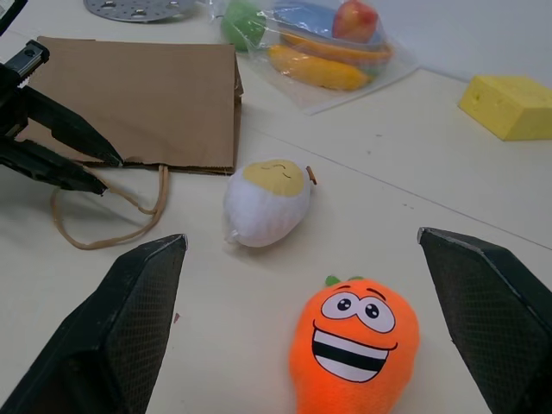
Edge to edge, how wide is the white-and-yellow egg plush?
It measures about 0.064 meters.
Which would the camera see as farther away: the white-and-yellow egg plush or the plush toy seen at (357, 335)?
It would be the white-and-yellow egg plush.
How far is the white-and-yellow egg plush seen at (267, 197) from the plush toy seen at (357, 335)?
Roughly 0.111 meters.
